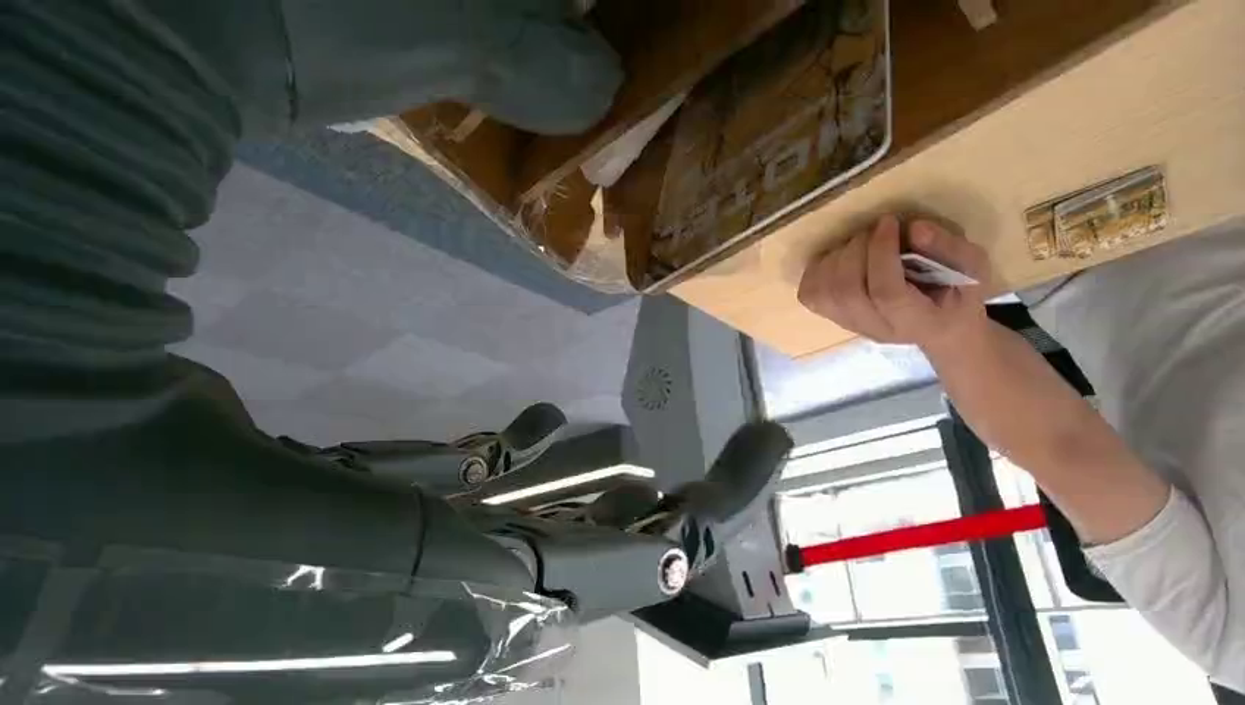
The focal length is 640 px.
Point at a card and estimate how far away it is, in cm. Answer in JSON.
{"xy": [922, 270], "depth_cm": 37.6}
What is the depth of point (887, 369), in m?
2.786
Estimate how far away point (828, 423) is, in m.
3.263
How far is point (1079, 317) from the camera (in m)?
0.710
